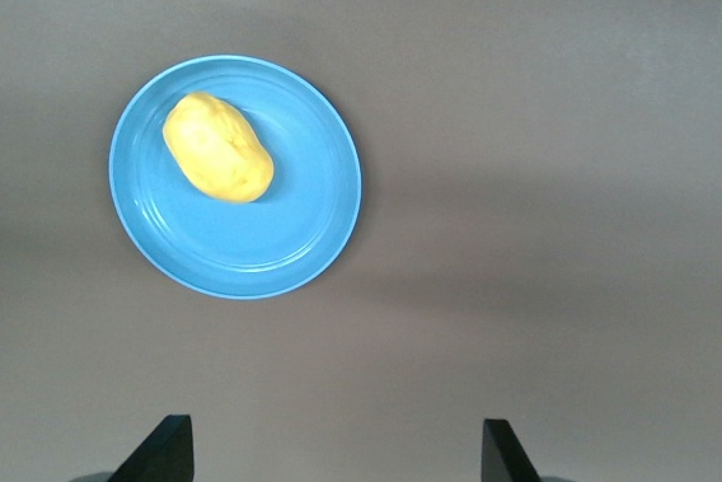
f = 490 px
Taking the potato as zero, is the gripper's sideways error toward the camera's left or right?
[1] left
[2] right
2
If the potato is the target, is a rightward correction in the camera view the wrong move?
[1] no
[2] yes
2
